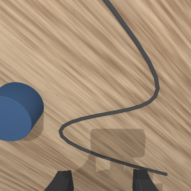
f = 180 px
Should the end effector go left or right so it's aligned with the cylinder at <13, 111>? Left.
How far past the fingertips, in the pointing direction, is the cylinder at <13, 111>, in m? About 0.094 metres.
